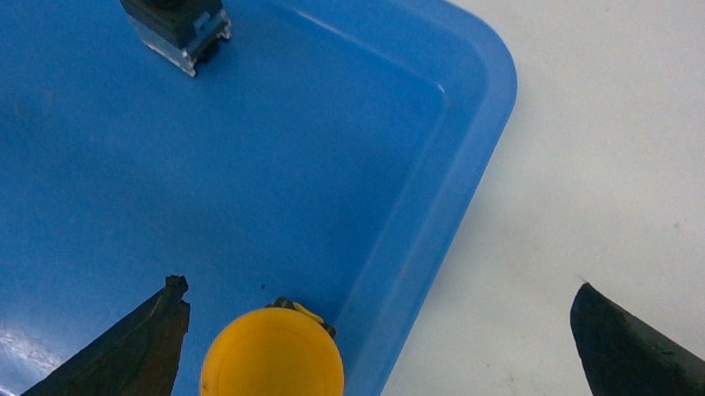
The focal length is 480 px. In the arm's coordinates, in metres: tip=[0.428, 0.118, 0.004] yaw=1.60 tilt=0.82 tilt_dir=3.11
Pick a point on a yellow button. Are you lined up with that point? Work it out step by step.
Yellow button: pixel (273, 375)
Going straight down, the gripper lands at: (344, 324)
Offset right in the picture ≈ -0.023 m
Offset up in the picture ≈ -0.015 m
Picture right, in the arm's axes = (cos(yaw), sin(yaw)) = (cos(1.60), sin(1.60)) = (-0.029, 1.000)
Picture up, in the arm's axes = (-sin(yaw), cos(yaw)) = (-1.000, -0.029)
Move = offset right * picture right + offset up * picture up = -0.023 * (-0.029, 1.000) + (-0.015) * (-1.000, -0.029) = (0.016, -0.023) m
Goal = tip + move = (0.428, 0.118) + (0.016, -0.023) = (0.444, 0.095) m
Length of the move = sqrt(0.016^2 + (-0.023)^2) = 0.028 m
Lined up (within 0.02 m)? 0.028 >= 0.02, so no
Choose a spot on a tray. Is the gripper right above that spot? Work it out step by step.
Tray: pixel (309, 172)
Going straight down, the gripper lands at: (344, 324)
Offset right in the picture ≈ -0.017 m
Offset up in the picture ≈ 0.068 m
Picture right, in the arm's axes = (cos(yaw), sin(yaw)) = (cos(1.60), sin(1.60)) = (-0.029, 1.000)
Picture up, in the arm's axes = (-sin(yaw), cos(yaw)) = (-1.000, -0.029)
Move = offset right * picture right + offset up * picture up = -0.017 * (-0.029, 1.000) + 0.068 * (-1.000, -0.029) = (-0.068, -0.019) m
Goal = tip + move = (0.428, 0.118) + (-0.068, -0.019) = (0.360, 0.099) m
Length of the move = sqrt((-0.068)^2 + (-0.019)^2) = 0.071 m
Lined up (within 0.02 m)? 0.071 >= 0.02, so no
